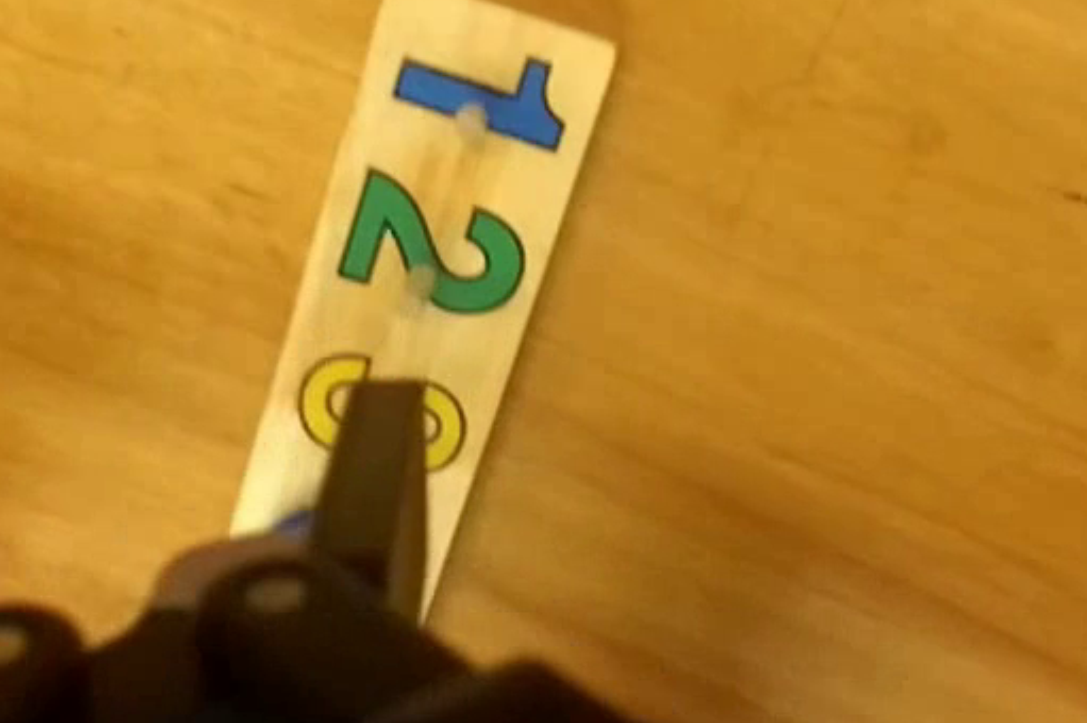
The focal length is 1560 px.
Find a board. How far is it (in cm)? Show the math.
Position in the image: (479, 92)
Edge pixels: (309, 257), (525, 328)
Size in pixels = √((525 - 309)² + (328 - 257)²) = 227 px
True size ≈ 5.4 cm
Distance = focal length · true size / size in pixels = 1560 · 5.4 / 227 = 37.1 cm
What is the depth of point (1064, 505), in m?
0.384
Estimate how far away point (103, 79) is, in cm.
37.0
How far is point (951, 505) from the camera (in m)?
0.387
